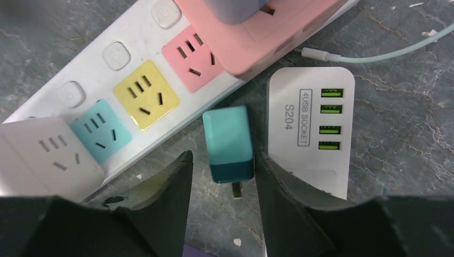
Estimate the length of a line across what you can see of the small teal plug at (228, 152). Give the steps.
Actual size ≈ 2.7 cm
Opposite edges: (208, 156), (252, 149)
Size in the image = √((252 - 208)² + (156 - 149)²) = 45 px
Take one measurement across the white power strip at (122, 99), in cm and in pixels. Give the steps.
Actual size ≈ 7.8 cm
Opposite edges: (81, 52), (161, 143)
Size in the image = √((161 - 81)² + (143 - 52)²) = 121 px
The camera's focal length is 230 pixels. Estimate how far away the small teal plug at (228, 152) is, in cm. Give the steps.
Depth = focal length · actual size / size in the image = 230 · 2.7 / 45 = 13.8 cm
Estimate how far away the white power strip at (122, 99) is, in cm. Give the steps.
Depth = focal length · actual size / size in the image = 230 · 7.8 / 121 = 14.8 cm
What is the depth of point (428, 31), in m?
0.149
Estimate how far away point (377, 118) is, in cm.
16.2
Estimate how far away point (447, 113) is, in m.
0.156
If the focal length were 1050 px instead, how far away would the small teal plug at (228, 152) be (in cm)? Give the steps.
Depth = focal length · actual size / size in the image = 1050 · 2.7 / 45 = 63.0 cm
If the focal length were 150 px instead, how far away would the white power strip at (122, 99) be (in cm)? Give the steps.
Depth = focal length · actual size / size in the image = 150 · 7.8 / 121 = 9.7 cm
